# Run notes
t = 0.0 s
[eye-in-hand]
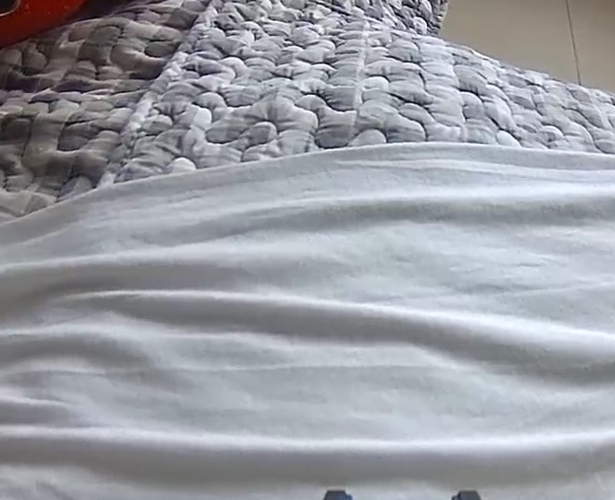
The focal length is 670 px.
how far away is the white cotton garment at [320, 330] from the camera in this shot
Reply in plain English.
The white cotton garment at [320, 330] sits 212mm from the camera.

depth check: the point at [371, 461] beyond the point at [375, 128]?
no

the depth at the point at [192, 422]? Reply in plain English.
The range from the camera to the point at [192, 422] is 186mm.

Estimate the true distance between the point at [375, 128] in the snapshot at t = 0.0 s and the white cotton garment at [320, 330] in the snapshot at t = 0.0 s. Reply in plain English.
The distance from the point at [375, 128] in the snapshot at t = 0.0 s to the white cotton garment at [320, 330] in the snapshot at t = 0.0 s is 111mm.

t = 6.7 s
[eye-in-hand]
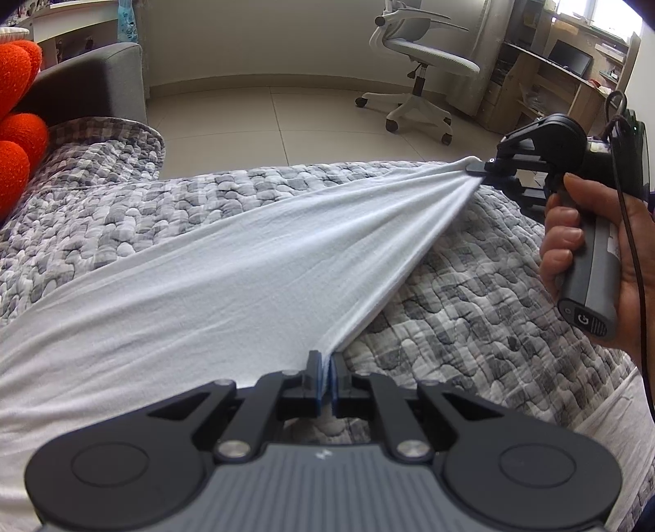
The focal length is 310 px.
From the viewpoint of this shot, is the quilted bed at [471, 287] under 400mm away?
yes

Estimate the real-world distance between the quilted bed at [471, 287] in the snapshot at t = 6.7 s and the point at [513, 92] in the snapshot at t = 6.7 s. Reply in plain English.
The distance from the quilted bed at [471, 287] in the snapshot at t = 6.7 s to the point at [513, 92] in the snapshot at t = 6.7 s is 2183mm.

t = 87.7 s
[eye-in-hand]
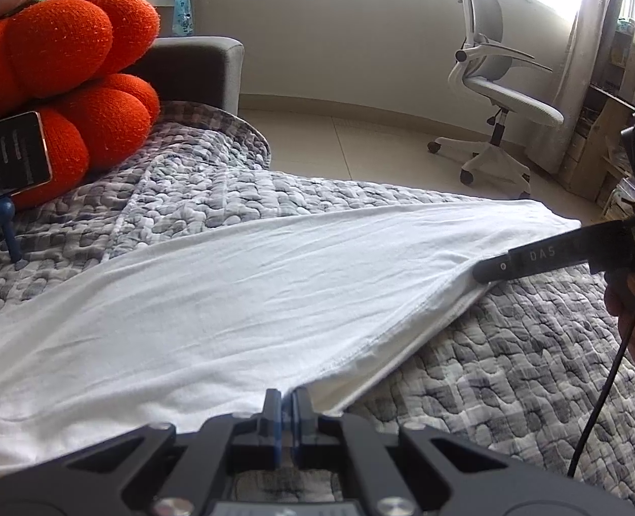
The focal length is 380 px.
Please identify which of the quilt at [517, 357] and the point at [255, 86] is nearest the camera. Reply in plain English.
Looking at the quilt at [517, 357] and the point at [255, 86], what sits nearer the lens is the quilt at [517, 357].

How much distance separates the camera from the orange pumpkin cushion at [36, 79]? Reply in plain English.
The orange pumpkin cushion at [36, 79] has a depth from the camera of 280mm.

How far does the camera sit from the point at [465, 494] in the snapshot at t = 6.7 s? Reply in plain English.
From where the picture was taken, the point at [465, 494] in the snapshot at t = 6.7 s is about 42mm away.

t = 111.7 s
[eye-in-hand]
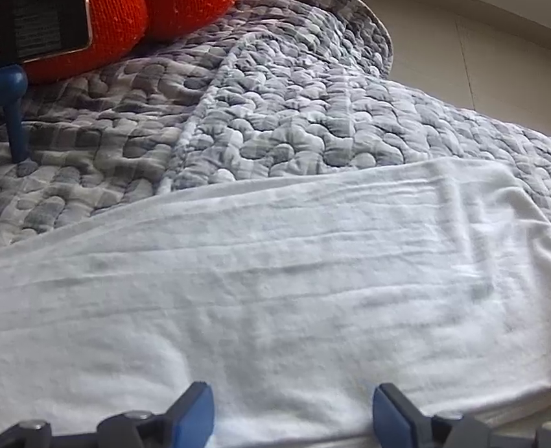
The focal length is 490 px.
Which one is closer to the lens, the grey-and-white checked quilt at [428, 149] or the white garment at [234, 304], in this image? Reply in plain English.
Of the two, the grey-and-white checked quilt at [428, 149] and the white garment at [234, 304], the one nearest the camera is the white garment.

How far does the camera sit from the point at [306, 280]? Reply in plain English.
The camera's distance to the point at [306, 280] comes out to 199mm.

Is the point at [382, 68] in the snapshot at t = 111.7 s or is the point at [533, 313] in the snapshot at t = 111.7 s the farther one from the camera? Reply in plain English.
Ranking the point at [382, 68] in the snapshot at t = 111.7 s and the point at [533, 313] in the snapshot at t = 111.7 s by depth, the farther comes out as the point at [382, 68] in the snapshot at t = 111.7 s.

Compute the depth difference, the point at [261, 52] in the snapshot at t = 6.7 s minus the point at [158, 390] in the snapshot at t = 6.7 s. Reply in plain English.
The point at [261, 52] in the snapshot at t = 6.7 s sits deeper in the scene than the point at [158, 390] in the snapshot at t = 6.7 s, by 1275mm.

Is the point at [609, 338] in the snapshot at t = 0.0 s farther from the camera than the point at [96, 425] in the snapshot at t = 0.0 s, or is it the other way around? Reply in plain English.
Between the point at [609, 338] in the snapshot at t = 0.0 s and the point at [96, 425] in the snapshot at t = 0.0 s, the greater distance from the camera belongs to the point at [609, 338] in the snapshot at t = 0.0 s.

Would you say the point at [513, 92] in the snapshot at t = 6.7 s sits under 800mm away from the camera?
no

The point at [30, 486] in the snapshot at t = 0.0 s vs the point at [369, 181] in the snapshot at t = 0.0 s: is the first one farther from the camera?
no

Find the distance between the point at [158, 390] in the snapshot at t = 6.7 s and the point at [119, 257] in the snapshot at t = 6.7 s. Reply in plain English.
distance from the point at [158, 390] in the snapshot at t = 6.7 s to the point at [119, 257] in the snapshot at t = 6.7 s is roughly 109mm

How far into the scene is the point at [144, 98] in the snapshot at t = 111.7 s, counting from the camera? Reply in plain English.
Along the camera's viewing axis, the point at [144, 98] in the snapshot at t = 111.7 s is 331mm out.

